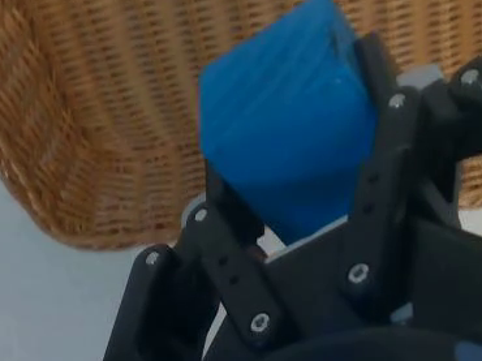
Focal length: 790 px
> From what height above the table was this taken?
Approximately 38.7 centimeters.
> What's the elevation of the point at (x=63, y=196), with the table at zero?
Approximately 4.4 centimeters.
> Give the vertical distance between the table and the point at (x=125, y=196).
Approximately 3.1 centimeters.
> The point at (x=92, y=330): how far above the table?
Approximately 0.0 centimeters.
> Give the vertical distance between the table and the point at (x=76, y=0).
Approximately 1.5 centimeters.
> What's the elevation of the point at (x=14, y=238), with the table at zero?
Approximately 0.0 centimeters.
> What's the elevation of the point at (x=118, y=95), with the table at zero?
Approximately 1.5 centimeters.
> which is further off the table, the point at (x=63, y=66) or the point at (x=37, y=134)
The point at (x=37, y=134).
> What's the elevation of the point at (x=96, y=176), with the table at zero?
Approximately 2.3 centimeters.
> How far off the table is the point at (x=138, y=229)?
Approximately 5.1 centimeters.
